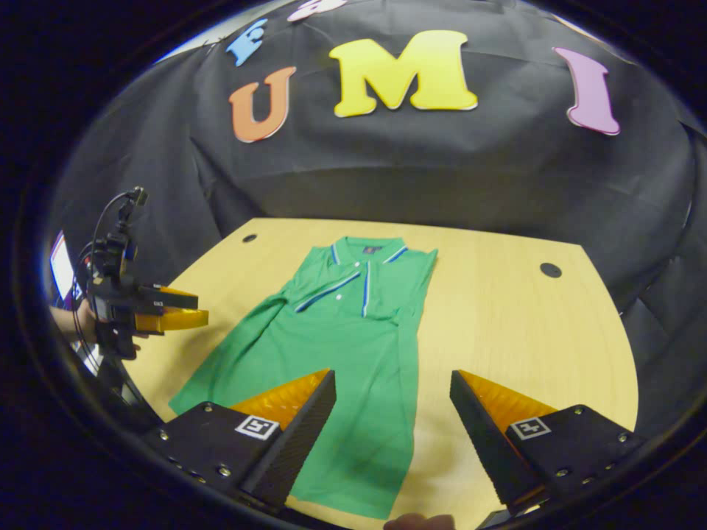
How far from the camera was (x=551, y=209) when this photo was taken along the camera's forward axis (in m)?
0.40

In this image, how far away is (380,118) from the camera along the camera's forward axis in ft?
1.52

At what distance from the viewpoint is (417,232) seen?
1.915 feet

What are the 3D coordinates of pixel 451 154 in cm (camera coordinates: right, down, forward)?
(20.9, -28.8, 44.8)

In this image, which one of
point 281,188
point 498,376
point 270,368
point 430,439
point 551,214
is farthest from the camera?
point 281,188

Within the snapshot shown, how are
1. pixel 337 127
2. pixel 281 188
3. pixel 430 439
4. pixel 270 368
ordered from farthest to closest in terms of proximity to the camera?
pixel 281 188
pixel 337 127
pixel 270 368
pixel 430 439

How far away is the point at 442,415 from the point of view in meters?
0.21

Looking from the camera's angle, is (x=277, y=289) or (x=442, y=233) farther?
(x=442, y=233)

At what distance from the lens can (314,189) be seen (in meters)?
0.67

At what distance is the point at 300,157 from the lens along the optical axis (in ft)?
2.04

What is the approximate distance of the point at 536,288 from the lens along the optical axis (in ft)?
1.12

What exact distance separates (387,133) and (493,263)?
421 mm

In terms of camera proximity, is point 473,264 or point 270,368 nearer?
point 270,368

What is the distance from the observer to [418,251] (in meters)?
0.51

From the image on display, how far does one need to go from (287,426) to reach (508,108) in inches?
24.41

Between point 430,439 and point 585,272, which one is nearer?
point 430,439

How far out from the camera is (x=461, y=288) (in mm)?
391

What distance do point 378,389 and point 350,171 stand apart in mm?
568

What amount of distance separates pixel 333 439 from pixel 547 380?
29.3cm

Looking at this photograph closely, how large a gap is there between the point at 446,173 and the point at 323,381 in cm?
53.5

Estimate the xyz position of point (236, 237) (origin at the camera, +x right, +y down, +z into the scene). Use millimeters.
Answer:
(-426, -112, 769)

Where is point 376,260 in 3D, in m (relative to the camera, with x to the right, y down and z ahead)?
(0.049, -0.012, 0.504)

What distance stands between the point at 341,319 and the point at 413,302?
0.407 feet
